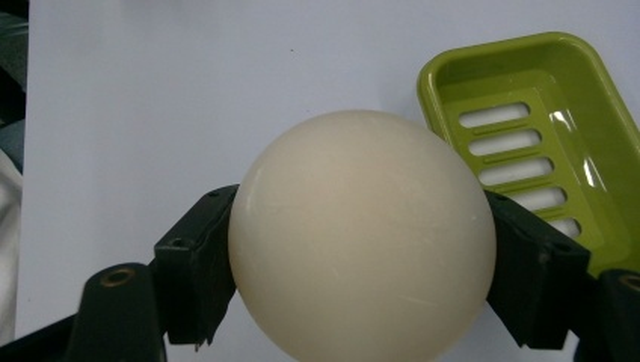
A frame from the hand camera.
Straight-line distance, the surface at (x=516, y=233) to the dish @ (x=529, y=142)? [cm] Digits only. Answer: 13.8
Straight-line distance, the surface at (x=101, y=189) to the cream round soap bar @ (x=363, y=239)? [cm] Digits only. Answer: 18.1
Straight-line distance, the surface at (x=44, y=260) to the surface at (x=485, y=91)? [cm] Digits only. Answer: 26.2
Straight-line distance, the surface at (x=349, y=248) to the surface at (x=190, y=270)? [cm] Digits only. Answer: 3.2
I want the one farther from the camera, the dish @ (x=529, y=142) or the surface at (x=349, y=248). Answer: dish @ (x=529, y=142)
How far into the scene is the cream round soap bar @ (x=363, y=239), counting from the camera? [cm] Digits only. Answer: 7.0
